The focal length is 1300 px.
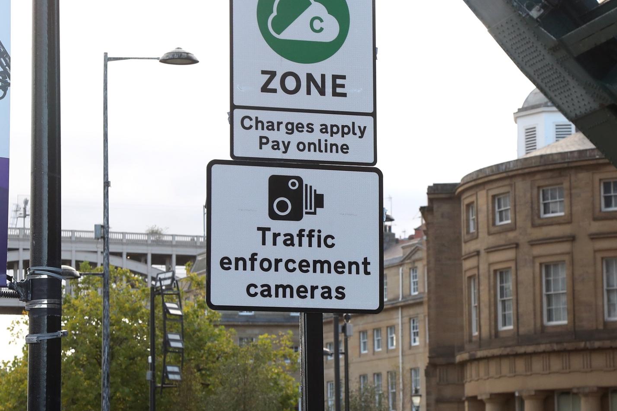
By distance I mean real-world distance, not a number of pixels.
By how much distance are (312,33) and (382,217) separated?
34.1 inches

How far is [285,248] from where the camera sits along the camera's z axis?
5.44 meters

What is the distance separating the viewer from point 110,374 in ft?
189

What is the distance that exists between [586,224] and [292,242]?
1782 inches

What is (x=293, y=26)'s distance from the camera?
5.71 metres

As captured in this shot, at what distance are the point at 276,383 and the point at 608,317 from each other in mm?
19066

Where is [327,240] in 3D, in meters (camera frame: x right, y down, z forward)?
(0.08, 0.15, 5.50)

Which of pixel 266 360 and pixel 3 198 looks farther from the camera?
pixel 266 360

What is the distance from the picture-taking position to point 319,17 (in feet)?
18.9

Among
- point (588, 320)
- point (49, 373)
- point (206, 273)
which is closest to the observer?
point (206, 273)

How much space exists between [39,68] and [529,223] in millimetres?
42521

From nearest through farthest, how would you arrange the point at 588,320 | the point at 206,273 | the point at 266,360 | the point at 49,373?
the point at 206,273, the point at 49,373, the point at 588,320, the point at 266,360

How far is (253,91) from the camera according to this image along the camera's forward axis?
5596mm

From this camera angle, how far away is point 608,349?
4857cm

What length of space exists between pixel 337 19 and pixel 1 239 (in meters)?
4.14

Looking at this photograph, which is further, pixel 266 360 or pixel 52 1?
pixel 266 360

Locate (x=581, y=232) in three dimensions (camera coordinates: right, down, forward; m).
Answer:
(10.51, 1.02, 49.56)

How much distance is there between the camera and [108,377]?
122ft

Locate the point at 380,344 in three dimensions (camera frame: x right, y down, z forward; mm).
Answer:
(4294, 8252, 77114)

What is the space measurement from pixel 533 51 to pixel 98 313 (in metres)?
47.9

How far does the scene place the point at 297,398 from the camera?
200 ft

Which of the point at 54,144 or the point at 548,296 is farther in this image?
the point at 548,296

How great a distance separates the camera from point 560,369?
162ft
